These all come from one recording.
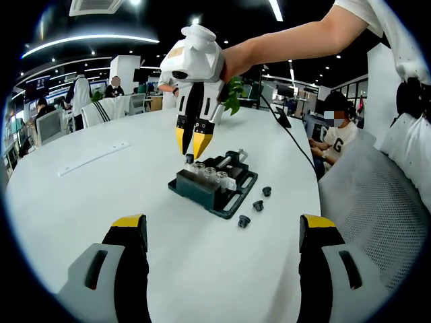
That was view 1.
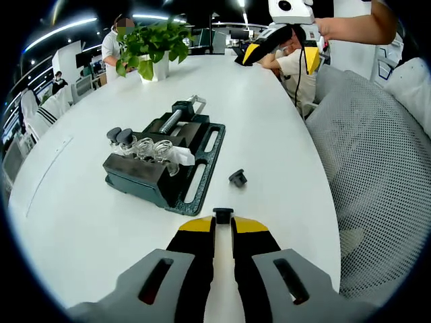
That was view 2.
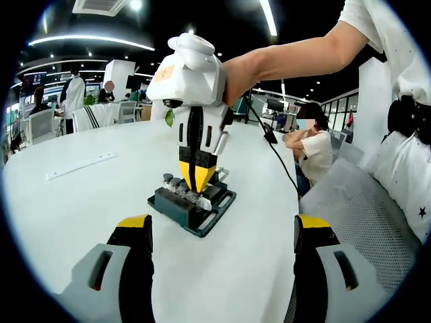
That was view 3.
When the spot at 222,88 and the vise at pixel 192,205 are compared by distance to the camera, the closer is the spot at 222,88.
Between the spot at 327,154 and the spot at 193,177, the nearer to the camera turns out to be the spot at 193,177.
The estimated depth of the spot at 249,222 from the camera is 0.252m.
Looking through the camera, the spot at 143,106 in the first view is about 2.809m away.
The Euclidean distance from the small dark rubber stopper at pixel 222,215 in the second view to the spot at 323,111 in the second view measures 0.272m.
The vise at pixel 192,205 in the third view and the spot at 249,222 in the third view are 0.119m apart.
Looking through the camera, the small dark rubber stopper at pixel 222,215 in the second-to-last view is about 0.122m away.
